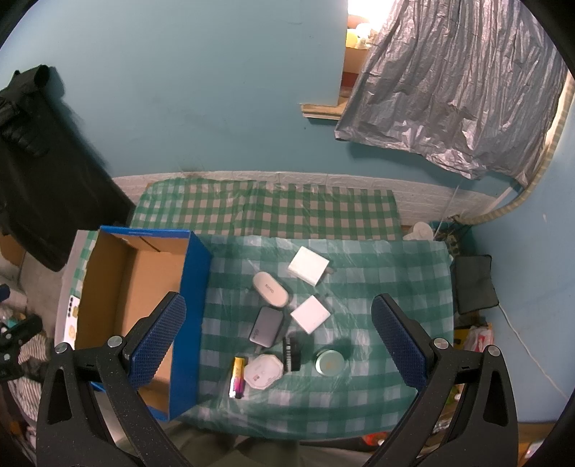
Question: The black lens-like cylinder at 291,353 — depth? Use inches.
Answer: 11.4 inches or so.

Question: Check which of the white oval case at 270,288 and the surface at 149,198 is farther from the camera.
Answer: The surface at 149,198 is more distant.

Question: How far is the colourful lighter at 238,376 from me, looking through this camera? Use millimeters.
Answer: Estimated at 310 millimeters.

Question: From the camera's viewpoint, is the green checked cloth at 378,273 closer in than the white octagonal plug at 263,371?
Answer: no

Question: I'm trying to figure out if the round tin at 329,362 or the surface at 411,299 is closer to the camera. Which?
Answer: The round tin at 329,362, by the look of it.

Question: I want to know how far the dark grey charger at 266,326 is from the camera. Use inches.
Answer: The camera is 12.8 inches from the dark grey charger at 266,326.

